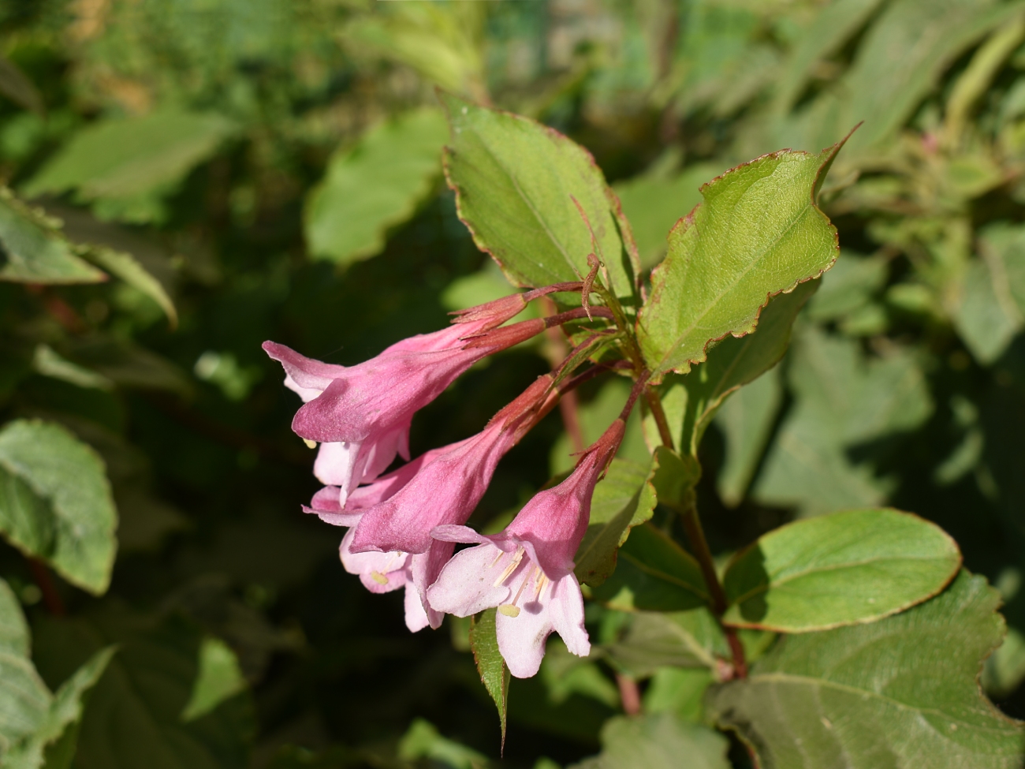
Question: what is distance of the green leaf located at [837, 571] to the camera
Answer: 0.175m

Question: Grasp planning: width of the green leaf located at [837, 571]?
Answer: 0.015m

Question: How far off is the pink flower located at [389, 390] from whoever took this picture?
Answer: 0.148m

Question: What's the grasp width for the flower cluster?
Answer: 0.039m

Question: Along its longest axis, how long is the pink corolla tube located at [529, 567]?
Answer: 0.029m

